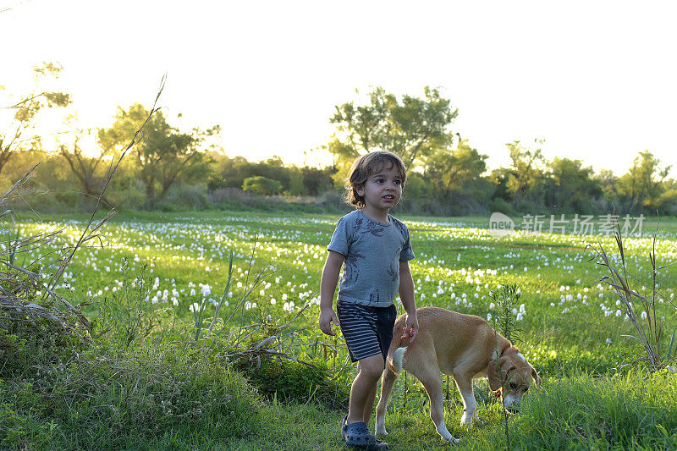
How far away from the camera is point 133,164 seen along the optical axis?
41.3m

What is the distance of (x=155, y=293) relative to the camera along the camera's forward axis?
8.11m

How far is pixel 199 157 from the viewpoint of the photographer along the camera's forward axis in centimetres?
5078

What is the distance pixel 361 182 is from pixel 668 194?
86845 millimetres

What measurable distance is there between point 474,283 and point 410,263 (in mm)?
3172

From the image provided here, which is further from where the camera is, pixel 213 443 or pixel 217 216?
pixel 217 216

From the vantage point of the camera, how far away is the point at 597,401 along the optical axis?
3.04 m

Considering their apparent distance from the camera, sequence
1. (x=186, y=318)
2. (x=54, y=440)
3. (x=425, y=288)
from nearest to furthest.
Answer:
(x=54, y=440) → (x=186, y=318) → (x=425, y=288)

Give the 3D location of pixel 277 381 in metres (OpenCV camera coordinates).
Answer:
(-0.53, 1.35, 4.55)

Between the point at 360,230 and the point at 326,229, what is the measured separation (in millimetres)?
22357

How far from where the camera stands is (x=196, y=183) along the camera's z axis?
168 ft

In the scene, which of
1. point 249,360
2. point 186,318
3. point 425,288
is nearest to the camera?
point 249,360

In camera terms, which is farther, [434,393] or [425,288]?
[425,288]

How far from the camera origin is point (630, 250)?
17.5 meters

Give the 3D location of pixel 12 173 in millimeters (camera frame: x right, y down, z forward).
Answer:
(-3678, -582, 5914)

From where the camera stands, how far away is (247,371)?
14.9 ft

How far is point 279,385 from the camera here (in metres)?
4.53

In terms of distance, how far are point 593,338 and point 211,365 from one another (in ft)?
16.5

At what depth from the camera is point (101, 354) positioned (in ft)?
12.0

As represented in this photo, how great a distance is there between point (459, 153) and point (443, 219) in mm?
24676

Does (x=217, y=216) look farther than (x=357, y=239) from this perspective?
Yes

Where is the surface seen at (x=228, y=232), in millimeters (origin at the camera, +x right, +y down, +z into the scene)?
(-4450, 275, 21297)

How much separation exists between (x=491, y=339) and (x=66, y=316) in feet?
10.6
